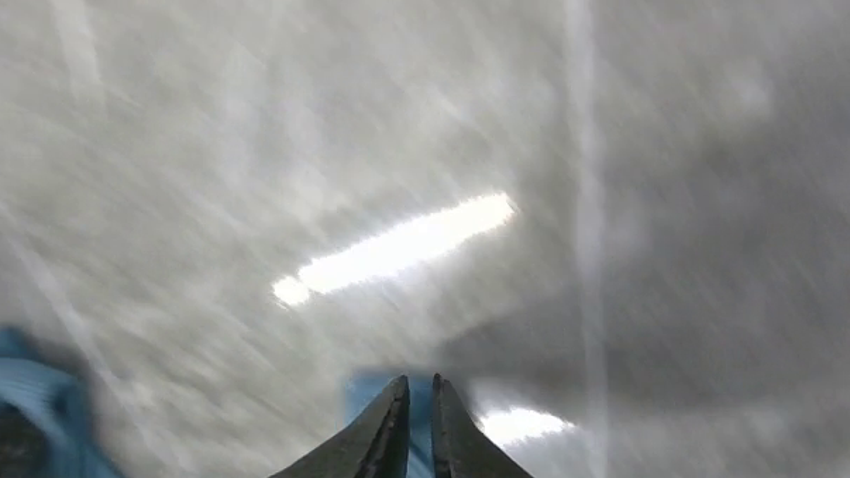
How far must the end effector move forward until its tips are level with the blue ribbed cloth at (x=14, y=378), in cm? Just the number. 3.1
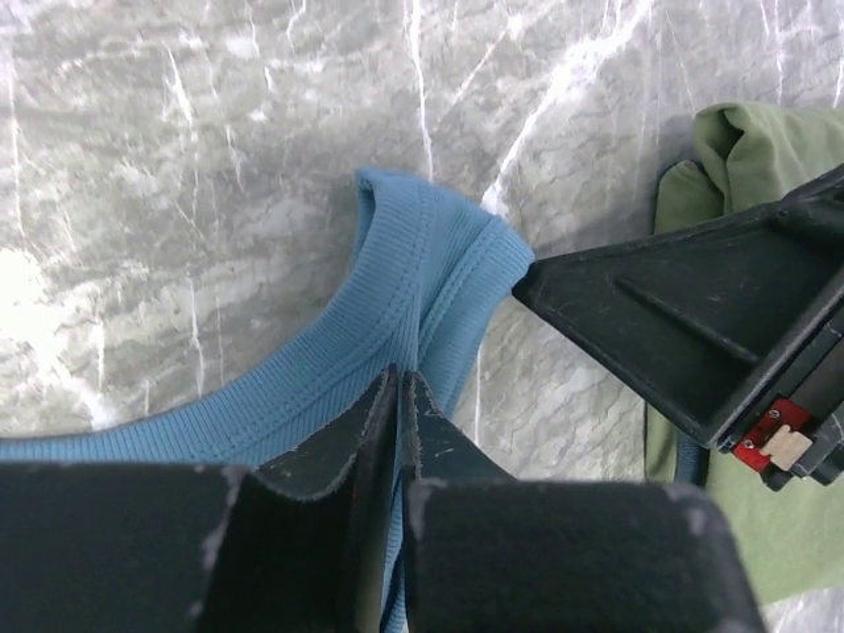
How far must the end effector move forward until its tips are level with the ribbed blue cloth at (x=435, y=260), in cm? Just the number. 3.6
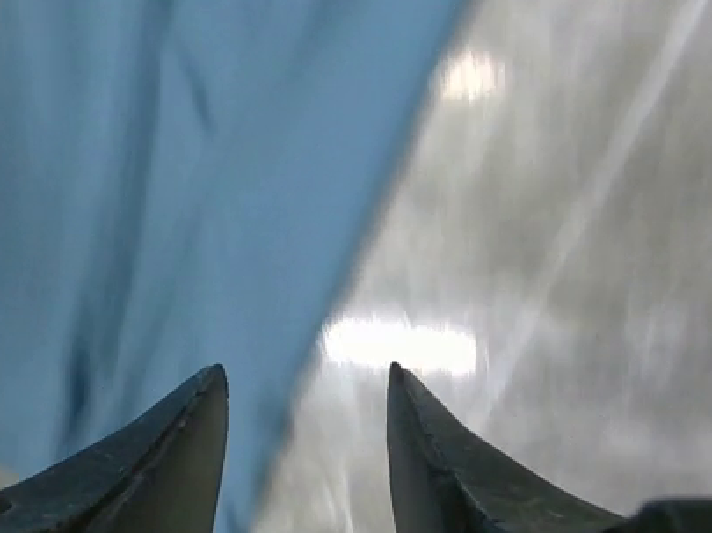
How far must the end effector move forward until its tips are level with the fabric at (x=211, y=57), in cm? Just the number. 16.2
